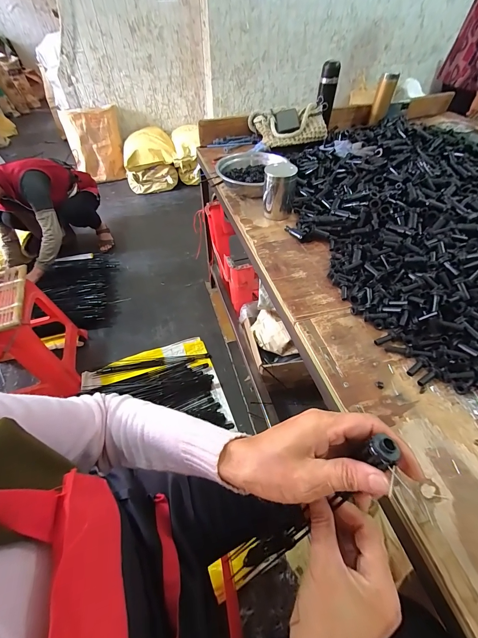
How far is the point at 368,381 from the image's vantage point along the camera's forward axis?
45.8 cm

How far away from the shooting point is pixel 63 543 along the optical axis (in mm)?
193

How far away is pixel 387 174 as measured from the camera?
0.72 metres

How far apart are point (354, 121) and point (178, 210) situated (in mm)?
1381

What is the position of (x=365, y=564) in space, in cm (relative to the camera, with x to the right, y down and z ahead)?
(9.9, 19.3, 25.3)

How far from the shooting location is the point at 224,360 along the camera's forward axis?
1.32 metres

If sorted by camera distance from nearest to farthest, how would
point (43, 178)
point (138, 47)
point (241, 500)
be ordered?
1. point (241, 500)
2. point (43, 178)
3. point (138, 47)

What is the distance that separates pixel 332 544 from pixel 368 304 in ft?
1.24

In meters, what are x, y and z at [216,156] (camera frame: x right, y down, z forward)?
(-0.084, -0.586, 0.963)

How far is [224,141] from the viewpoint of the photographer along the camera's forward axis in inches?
40.36

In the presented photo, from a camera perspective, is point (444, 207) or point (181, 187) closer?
point (444, 207)

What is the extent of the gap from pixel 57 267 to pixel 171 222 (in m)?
0.86

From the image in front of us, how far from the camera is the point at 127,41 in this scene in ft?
5.75

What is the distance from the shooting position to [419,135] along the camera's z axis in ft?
2.68

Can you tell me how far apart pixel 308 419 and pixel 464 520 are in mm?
268

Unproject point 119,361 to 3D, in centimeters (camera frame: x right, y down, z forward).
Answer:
(-54.3, 18.1, 126.9)

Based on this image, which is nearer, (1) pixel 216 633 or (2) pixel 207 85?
(1) pixel 216 633

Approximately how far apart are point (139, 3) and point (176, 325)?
7.415ft

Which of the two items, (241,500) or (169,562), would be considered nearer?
(169,562)

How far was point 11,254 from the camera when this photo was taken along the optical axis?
1499 mm

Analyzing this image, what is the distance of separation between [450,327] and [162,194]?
2.18 metres

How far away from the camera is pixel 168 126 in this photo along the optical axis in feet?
7.31

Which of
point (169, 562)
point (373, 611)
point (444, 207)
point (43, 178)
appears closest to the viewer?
point (373, 611)
